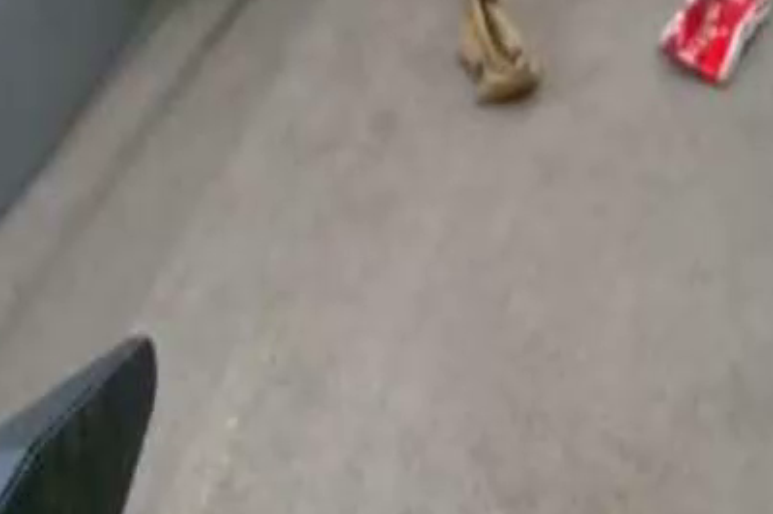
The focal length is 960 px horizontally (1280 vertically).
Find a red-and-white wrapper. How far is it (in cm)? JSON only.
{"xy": [710, 31], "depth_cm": 103.1}
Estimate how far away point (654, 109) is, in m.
0.997
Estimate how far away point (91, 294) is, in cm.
103.2
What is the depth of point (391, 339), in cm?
84.5
